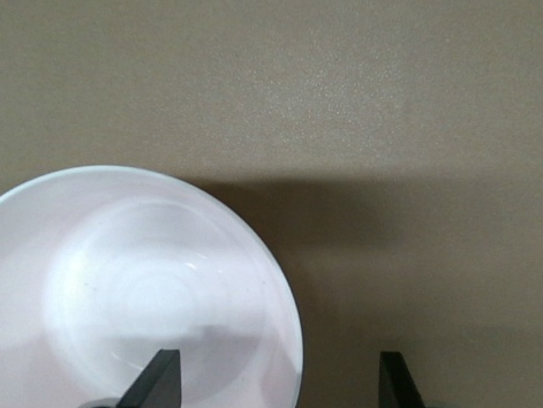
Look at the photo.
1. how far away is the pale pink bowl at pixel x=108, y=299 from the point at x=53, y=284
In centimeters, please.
~2.3 cm
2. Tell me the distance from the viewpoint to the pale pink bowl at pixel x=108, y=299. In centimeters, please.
~19.0 cm
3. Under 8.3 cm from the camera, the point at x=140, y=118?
No
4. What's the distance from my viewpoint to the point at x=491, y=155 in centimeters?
~17.1 cm
